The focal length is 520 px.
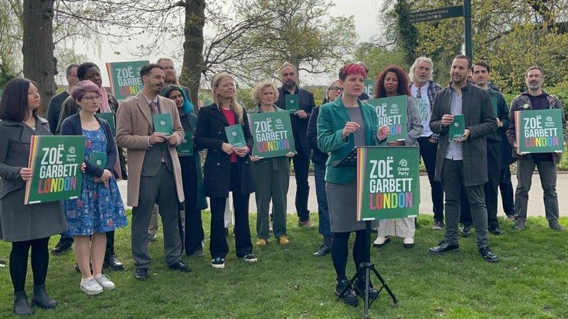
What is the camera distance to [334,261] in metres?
5.00

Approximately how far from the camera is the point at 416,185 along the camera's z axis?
177 inches

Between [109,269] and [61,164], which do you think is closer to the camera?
[61,164]

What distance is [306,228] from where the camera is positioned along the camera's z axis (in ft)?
27.0

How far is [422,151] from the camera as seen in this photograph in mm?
7582

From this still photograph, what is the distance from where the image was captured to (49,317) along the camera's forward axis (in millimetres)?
4750

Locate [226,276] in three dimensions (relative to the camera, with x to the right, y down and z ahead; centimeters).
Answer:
(-64, 132, 587)

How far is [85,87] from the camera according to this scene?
17.1 feet

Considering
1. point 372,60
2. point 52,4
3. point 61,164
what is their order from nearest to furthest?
1. point 61,164
2. point 52,4
3. point 372,60

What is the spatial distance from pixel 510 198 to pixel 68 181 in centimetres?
669

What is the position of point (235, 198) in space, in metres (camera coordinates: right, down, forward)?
(-0.58, 0.47, 6.27)

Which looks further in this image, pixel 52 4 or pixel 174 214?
pixel 52 4

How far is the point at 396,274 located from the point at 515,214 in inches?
127

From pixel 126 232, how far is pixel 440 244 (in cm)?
469

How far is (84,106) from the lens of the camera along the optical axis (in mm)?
5246

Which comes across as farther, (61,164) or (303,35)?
(303,35)

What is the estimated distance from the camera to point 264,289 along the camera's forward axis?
5.40 metres

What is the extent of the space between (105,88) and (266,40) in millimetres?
9300

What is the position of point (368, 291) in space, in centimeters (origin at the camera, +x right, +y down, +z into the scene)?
(76, 119, 470)

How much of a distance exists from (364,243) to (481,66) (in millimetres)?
3802

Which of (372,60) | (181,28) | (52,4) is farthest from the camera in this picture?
(372,60)

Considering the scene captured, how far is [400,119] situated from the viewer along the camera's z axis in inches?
251

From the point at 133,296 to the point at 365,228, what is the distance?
7.95 feet
